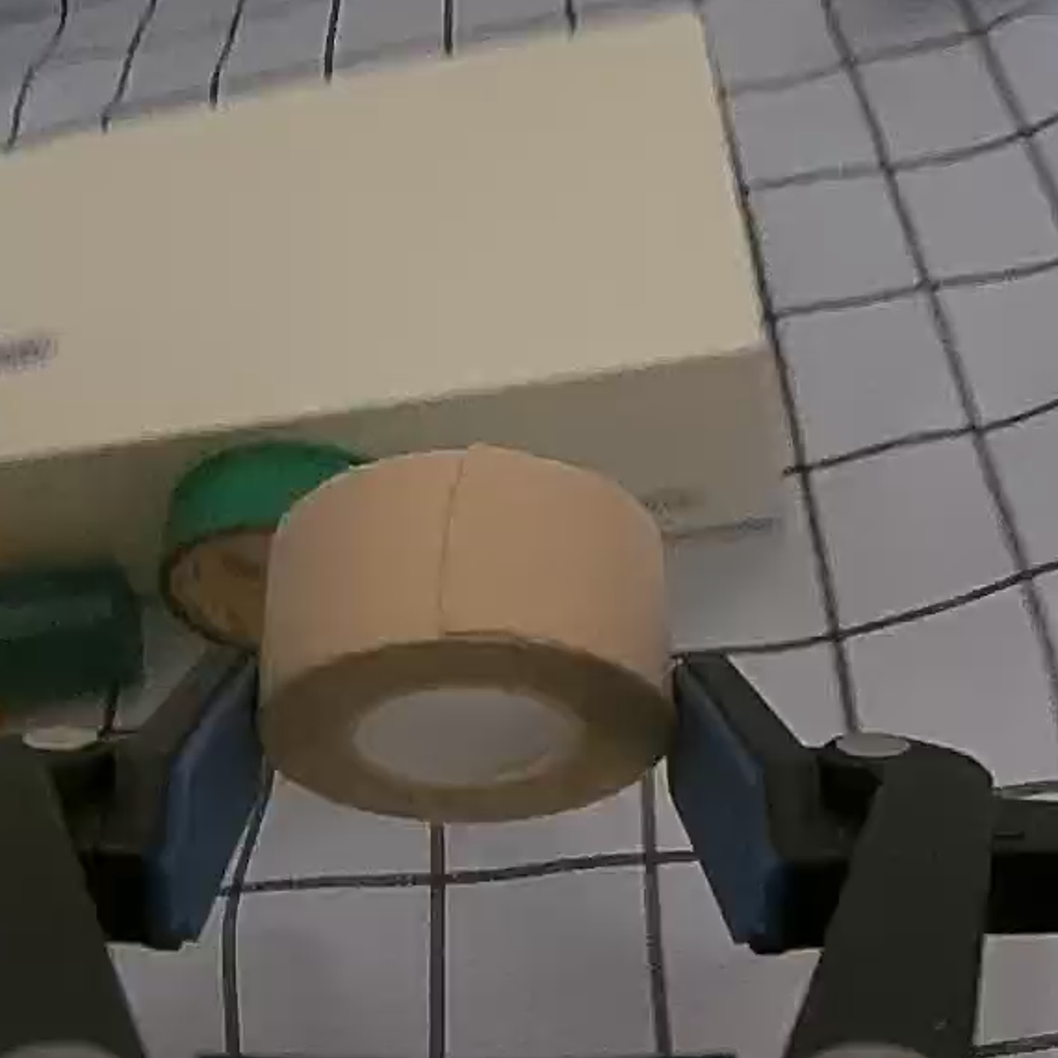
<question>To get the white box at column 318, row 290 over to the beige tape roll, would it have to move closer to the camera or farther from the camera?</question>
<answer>Closer.</answer>
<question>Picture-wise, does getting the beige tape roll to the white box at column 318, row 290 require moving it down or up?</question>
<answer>Up.</answer>
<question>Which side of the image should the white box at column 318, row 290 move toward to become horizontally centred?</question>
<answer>Right.</answer>
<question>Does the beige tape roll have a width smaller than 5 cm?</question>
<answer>Yes.</answer>
